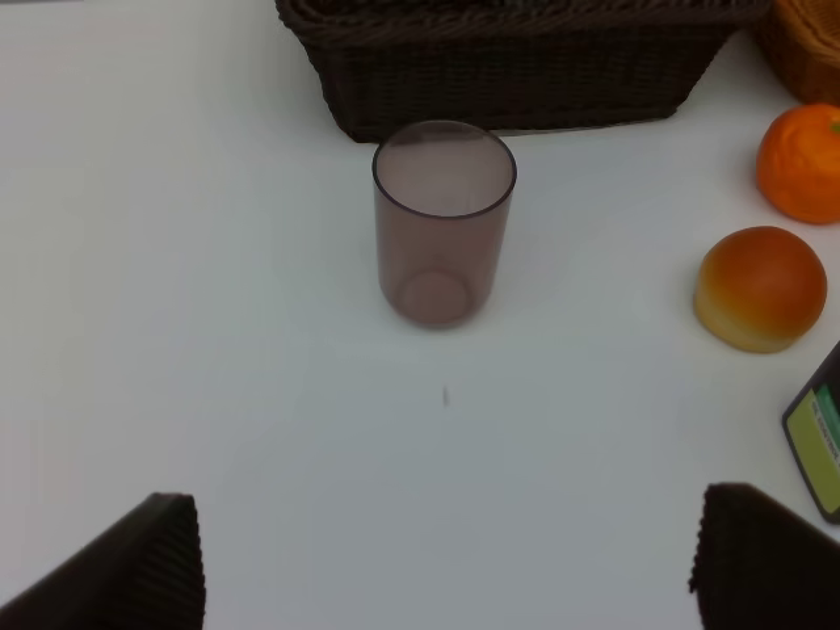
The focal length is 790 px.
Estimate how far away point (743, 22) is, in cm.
46.6
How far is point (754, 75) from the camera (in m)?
0.59
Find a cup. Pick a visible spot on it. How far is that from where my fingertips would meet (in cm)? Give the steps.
Where the fingertips would meet: pixel (448, 514), depth: about 12.4 cm
Cup: pixel (442, 219), depth: about 35.1 cm
Forward = object depth - fingertip depth = 35.1 - 12.4 = 22.7 cm
Right of the fingertips: about 0.4 cm
Down from the fingertips: about -7.5 cm
Total distance = sqrt(forward^2 + right^2 + down^2) = sqrt(22.7^2 + 0.4^2 + (-7.5)^2) = 23.9 cm
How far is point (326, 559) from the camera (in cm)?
35.4
